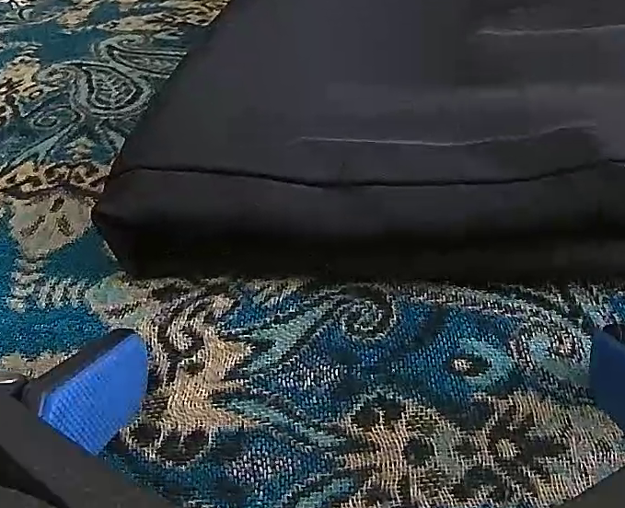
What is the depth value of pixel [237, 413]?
About 160 millimetres

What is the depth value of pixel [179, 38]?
About 326 millimetres

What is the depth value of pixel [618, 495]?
About 67 millimetres

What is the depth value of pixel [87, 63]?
About 310 millimetres

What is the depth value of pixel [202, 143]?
About 190 millimetres

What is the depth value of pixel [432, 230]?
About 171 millimetres

